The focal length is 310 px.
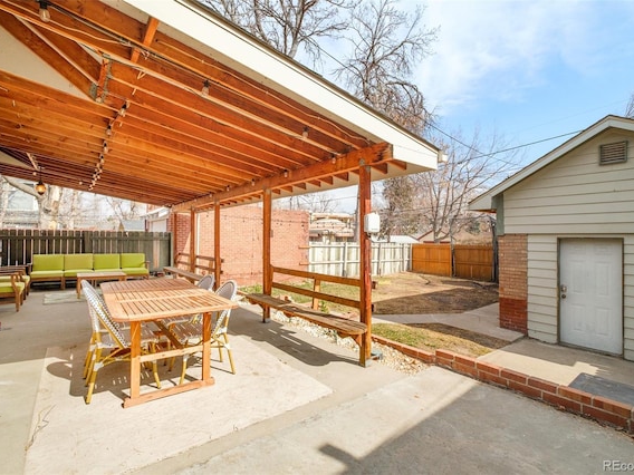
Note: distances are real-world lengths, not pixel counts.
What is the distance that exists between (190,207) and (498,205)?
870cm

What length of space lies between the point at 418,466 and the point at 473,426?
0.84 meters

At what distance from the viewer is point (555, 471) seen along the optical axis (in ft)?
7.04

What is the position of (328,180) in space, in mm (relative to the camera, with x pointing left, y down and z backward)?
(-208, -1022, -5425)

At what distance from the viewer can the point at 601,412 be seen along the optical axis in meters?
2.76

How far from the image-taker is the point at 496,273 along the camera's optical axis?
1321 cm

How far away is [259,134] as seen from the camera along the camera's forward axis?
13.0ft

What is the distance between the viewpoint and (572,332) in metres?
5.30

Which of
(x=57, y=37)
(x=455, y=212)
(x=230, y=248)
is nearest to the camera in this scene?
(x=57, y=37)

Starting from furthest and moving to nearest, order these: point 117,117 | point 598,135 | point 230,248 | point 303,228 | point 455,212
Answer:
point 455,212, point 303,228, point 230,248, point 598,135, point 117,117

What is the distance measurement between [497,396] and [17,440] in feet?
14.1

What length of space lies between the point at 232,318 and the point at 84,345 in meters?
2.43

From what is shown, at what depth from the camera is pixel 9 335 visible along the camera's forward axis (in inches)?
192

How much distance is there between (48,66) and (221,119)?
5.83ft

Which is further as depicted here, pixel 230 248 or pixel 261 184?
pixel 230 248

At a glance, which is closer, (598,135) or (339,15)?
(598,135)

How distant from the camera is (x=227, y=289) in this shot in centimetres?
418

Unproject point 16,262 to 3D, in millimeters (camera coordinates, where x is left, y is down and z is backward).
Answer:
(9344, 777, -9535)

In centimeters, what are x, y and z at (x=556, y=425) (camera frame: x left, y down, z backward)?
(-213, 167, -271)

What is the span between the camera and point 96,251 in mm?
10888

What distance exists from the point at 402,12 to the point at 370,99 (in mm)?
3374

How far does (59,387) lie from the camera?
319 centimetres

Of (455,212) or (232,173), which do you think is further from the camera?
(455,212)
